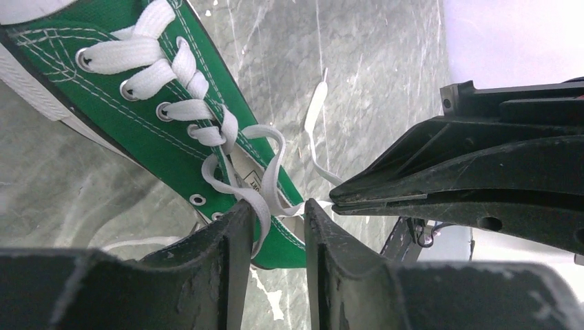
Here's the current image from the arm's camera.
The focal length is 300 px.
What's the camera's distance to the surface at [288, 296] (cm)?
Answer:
Around 28.6 cm
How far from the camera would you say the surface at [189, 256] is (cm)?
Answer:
Around 7.6 cm
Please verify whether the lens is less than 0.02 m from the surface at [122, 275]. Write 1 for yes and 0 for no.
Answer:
0
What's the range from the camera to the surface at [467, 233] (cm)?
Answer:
Around 91.6 cm
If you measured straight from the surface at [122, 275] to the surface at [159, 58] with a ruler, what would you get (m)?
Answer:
Around 0.116 m
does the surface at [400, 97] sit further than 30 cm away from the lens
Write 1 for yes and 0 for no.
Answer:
1
